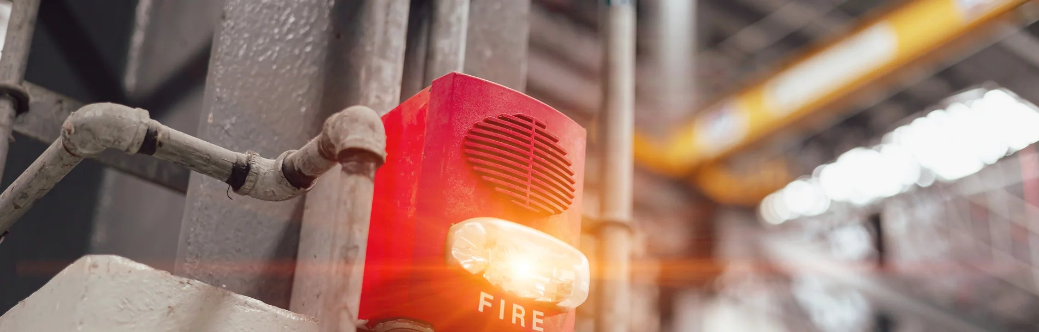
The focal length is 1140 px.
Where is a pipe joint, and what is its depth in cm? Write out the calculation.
Location: (104, 129)
Edge pixels: (62, 134), (150, 121)
Size in the image = √((150 − 62)² + (134 − 121)²) = 89 px
True size ≈ 4.2 cm
Distance from the camera = focal length × true size ÷ size in the image = 1140 × 4.2 ÷ 89 = 53.8 cm
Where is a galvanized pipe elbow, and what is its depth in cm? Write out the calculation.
Location: (338, 146)
Edge pixels: (285, 176), (381, 121)
Size in the image = √((381 − 285)² + (176 − 121)²) = 111 px
True size ≈ 5.3 cm
Distance from the camera = focal length × true size ÷ size in the image = 1140 × 5.3 ÷ 111 = 54.4 cm
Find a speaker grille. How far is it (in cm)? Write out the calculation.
Location: (522, 162)
Edge pixels: (474, 125), (572, 202)
Size in the image = √((572 − 474)² + (202 − 125)²) = 125 px
True size ≈ 7.0 cm
Distance from the camera = focal length × true size ÷ size in the image = 1140 × 7.0 ÷ 125 = 63.8 cm
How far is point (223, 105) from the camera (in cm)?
71.3
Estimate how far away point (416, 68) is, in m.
0.782
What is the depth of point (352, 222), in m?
0.526
